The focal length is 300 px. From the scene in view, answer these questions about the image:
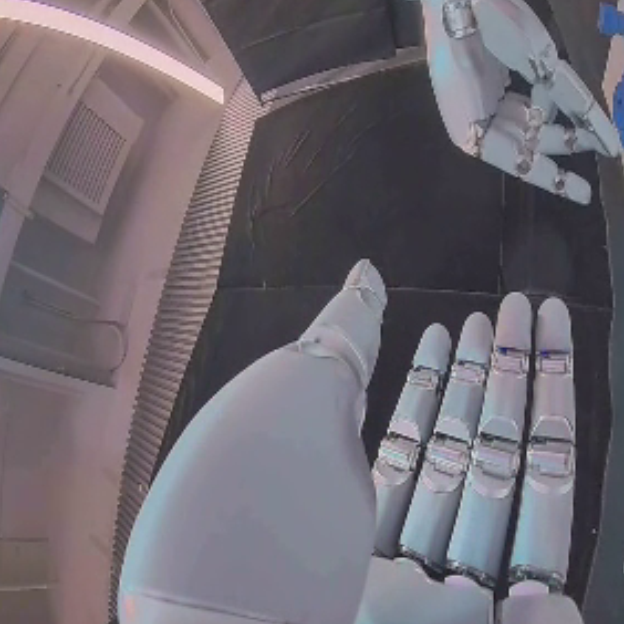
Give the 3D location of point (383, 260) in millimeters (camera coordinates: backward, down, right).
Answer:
(-815, -118, 196)

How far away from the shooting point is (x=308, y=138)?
1.153 metres

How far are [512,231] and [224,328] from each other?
94.6cm

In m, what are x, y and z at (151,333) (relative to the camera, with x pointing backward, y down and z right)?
(-1.385, 0.058, -0.799)

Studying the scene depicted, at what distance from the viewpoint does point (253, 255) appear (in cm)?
110.8

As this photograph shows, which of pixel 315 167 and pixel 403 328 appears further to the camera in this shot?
pixel 315 167

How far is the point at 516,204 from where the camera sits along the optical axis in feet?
2.143

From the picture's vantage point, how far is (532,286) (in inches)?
22.89

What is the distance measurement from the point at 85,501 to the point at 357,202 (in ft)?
5.887

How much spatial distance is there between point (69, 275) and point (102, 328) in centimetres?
34.1

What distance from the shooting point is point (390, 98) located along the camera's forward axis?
39.63 inches

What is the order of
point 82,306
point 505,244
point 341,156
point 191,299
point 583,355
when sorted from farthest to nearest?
point 82,306, point 191,299, point 341,156, point 505,244, point 583,355

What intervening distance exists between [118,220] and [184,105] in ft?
2.654

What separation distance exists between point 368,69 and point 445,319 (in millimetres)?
957

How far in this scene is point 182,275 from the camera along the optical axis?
1.365 meters

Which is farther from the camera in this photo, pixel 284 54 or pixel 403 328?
pixel 284 54

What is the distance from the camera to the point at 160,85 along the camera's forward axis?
73.73 inches

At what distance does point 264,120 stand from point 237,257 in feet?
2.040

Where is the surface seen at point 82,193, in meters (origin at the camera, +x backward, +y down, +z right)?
(-1.506, -0.628, -1.368)

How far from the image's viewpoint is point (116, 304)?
154.9 centimetres

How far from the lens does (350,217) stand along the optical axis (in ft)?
3.013

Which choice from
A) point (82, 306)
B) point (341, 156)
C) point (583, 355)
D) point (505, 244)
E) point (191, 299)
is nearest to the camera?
point (583, 355)

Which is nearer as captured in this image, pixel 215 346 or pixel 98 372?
pixel 215 346
